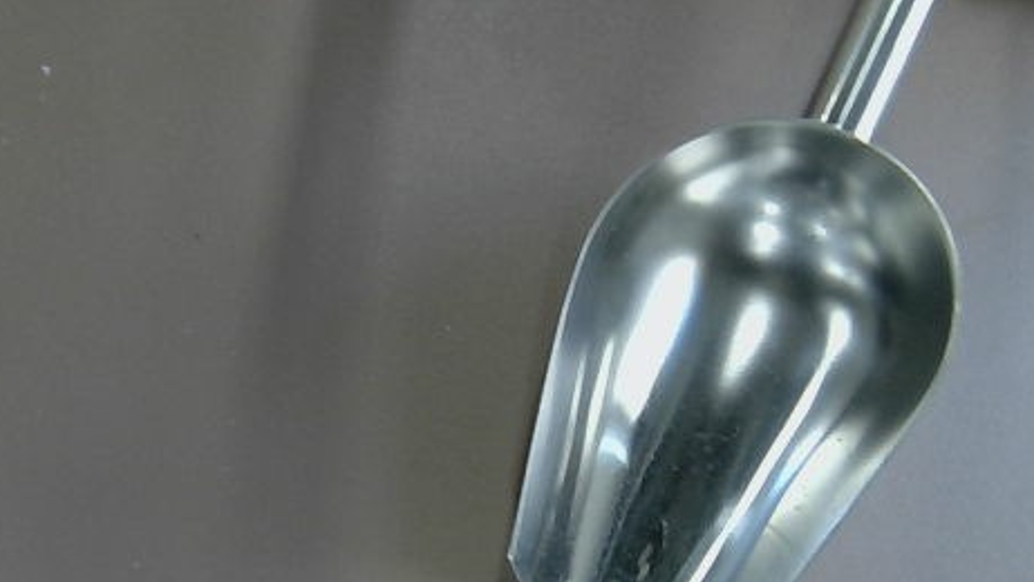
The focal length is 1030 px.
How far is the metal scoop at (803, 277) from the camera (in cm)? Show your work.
Real size: about 9.3 cm
Endpoints: (599, 219), (954, 320)
Size in pixels = sqrt((954 - 599)^2 + (320 - 219)^2) = 369 px
Distance from the camera = focal length * real size / size in pixels = 1030 * 9.3 / 369 = 26.0 cm
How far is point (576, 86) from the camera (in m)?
0.304
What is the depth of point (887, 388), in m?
0.269
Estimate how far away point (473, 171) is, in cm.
30.3
